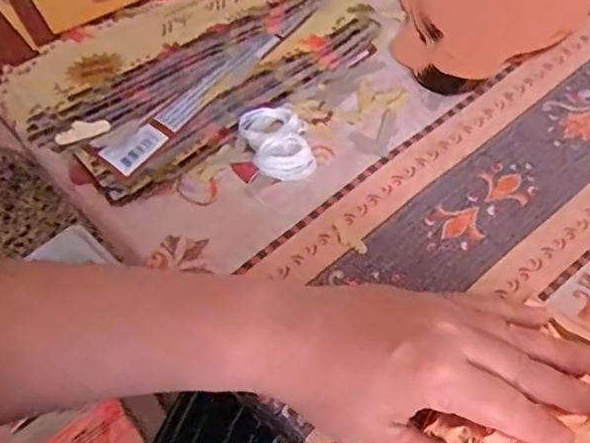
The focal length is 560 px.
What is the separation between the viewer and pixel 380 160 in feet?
1.121

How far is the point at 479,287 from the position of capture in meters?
0.288

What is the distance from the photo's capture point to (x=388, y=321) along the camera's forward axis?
242 millimetres

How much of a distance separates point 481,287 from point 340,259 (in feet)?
0.258

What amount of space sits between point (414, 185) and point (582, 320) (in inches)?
4.80

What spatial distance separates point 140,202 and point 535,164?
0.234 m

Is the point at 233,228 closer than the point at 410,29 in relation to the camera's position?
Yes

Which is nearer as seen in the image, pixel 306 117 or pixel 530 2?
pixel 306 117

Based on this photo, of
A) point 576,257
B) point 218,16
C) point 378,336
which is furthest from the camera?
point 218,16

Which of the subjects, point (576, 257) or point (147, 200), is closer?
point (576, 257)

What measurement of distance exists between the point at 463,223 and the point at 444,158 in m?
0.047

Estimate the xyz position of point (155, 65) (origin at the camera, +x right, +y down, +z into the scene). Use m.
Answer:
(-0.076, -0.087, 0.348)

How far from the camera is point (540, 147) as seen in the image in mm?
329

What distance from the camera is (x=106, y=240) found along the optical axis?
34.8cm

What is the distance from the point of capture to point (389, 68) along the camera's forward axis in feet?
1.243

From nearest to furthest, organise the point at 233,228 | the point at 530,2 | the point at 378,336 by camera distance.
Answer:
the point at 378,336 → the point at 233,228 → the point at 530,2

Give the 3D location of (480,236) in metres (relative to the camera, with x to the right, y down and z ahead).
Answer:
(0.105, 0.008, 0.305)

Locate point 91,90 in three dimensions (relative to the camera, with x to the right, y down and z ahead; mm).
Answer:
(-108, -70, 339)

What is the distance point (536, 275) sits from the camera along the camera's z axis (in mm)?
287

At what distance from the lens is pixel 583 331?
0.265 m

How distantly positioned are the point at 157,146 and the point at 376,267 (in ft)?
0.459

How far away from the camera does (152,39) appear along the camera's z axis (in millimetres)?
353

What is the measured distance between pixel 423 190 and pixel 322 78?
0.106 metres
